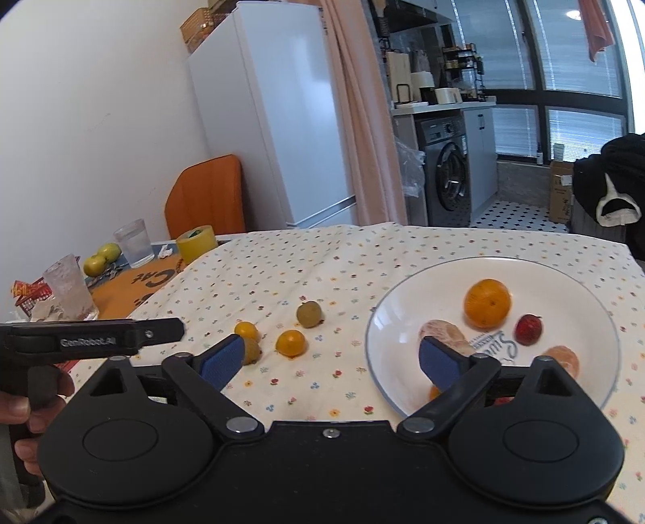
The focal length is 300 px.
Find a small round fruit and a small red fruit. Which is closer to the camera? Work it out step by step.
Small round fruit: at (292, 342), depth ≈ 26.2 cm
Small red fruit: at (529, 326), depth ≈ 20.1 cm
Compare the depths: 20.1 < 26.2
Closer: small red fruit
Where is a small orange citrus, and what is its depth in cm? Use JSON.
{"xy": [487, 301], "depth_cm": 22.2}
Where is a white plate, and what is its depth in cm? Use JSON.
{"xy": [576, 321], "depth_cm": 18.7}
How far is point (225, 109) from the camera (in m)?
1.00
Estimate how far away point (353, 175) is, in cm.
117.6
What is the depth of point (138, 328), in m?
0.17
